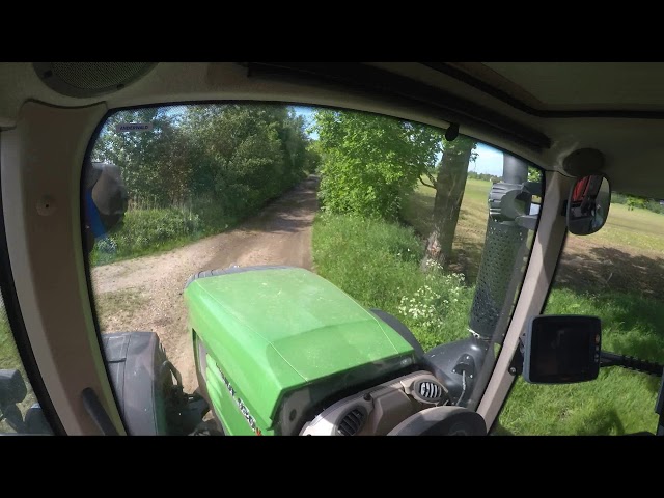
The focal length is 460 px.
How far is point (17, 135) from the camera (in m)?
1.127
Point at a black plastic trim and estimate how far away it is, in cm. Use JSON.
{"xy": [404, 95], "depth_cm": 120.5}
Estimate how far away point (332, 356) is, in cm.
136.6
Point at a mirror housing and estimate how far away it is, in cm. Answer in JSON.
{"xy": [588, 204], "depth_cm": 151.9}
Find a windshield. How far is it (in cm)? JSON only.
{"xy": [303, 255], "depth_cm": 157.6}
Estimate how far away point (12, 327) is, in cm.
128.7
